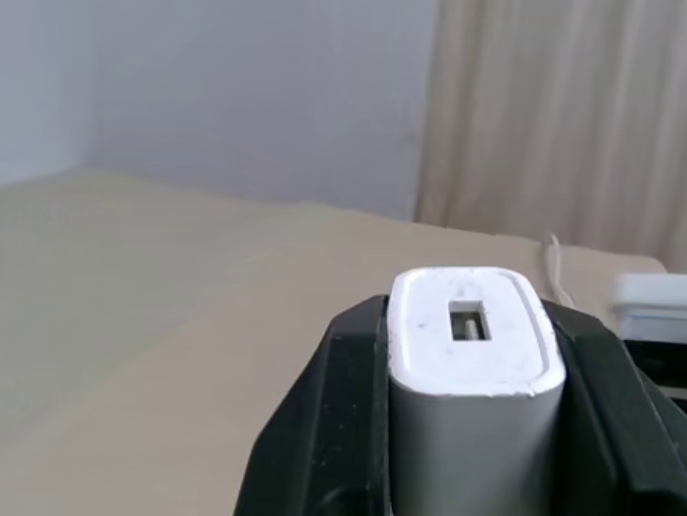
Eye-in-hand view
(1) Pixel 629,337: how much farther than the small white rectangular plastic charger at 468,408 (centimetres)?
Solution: Approximately 12.8 centimeters.
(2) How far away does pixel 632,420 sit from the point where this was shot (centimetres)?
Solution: Approximately 6.3 centimeters.
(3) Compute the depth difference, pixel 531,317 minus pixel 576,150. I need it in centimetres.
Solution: Approximately -110.3 centimeters.
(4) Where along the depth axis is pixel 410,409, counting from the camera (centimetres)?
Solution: Approximately 7.1 centimeters.
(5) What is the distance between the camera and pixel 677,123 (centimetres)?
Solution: Approximately 112.0 centimeters.
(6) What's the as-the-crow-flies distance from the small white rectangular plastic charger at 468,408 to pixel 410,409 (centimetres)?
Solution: Approximately 0.7 centimeters.
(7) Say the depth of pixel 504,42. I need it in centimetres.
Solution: Approximately 115.6 centimeters.
